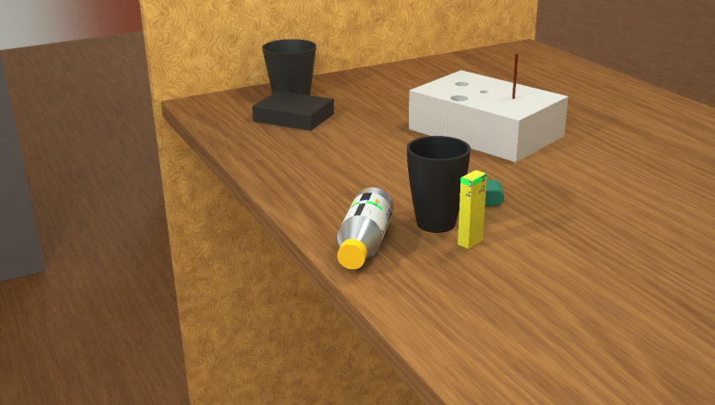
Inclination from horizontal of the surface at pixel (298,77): 81°
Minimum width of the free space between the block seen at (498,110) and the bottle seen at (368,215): 254 millimeters
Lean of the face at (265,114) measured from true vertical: 0°
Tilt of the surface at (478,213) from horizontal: 90°
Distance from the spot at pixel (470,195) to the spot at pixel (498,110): 292 millimeters
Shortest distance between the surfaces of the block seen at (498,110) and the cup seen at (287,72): 207 millimeters
